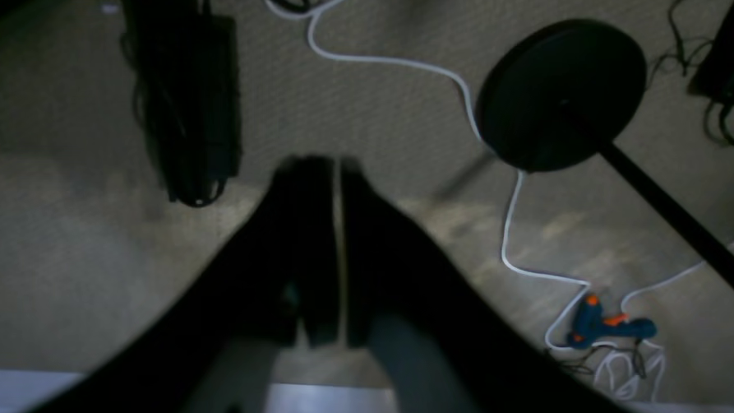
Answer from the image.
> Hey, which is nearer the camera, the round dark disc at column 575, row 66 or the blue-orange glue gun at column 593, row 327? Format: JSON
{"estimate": "round dark disc"}
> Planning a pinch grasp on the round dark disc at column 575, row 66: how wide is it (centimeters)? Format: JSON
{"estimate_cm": 14}
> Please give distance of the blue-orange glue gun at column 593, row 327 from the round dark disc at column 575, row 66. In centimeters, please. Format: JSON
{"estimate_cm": 61}
